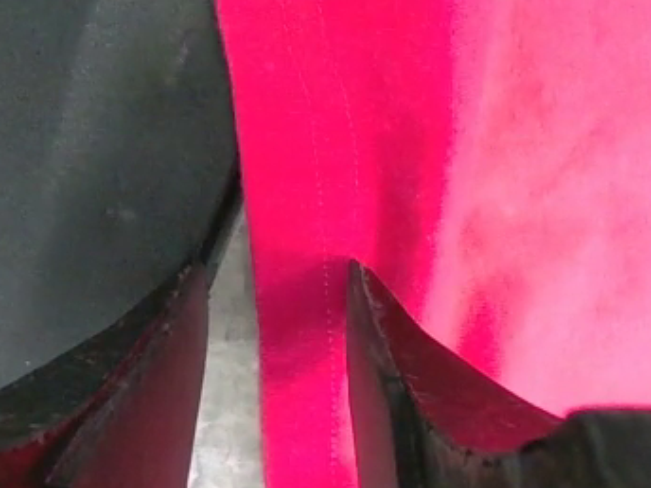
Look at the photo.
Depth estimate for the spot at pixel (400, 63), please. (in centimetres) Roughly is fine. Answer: The depth is 13 cm.
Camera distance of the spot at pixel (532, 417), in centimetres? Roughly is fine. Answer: Estimated at 8 cm.
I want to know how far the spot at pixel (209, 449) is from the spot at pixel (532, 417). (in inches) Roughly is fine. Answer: It comes to 4 in.
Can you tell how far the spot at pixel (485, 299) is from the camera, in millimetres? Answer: Estimated at 158 mm.
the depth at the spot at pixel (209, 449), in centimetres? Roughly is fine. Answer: Roughly 17 cm from the viewpoint.
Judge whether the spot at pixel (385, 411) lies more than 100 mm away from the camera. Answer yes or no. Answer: No.
